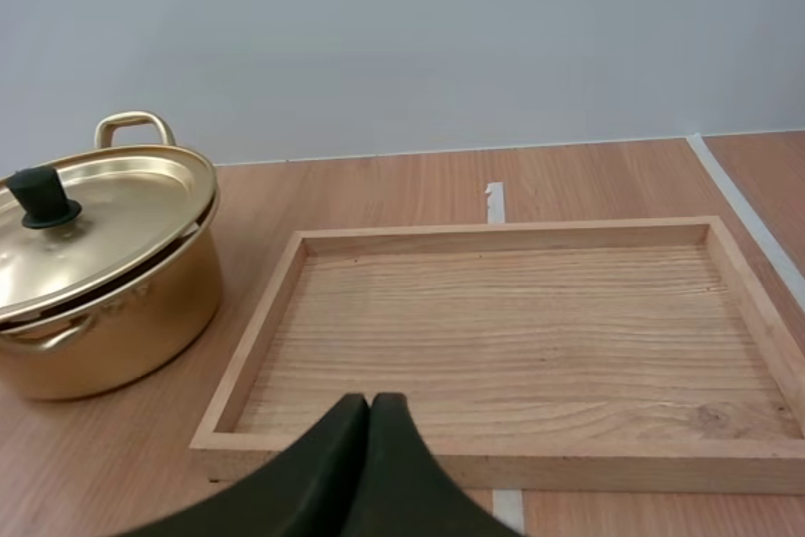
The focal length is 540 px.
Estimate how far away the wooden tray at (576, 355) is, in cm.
24.8
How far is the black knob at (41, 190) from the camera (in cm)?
27.0
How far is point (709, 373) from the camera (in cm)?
24.6
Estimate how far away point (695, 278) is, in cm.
29.6
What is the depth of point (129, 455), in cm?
25.3
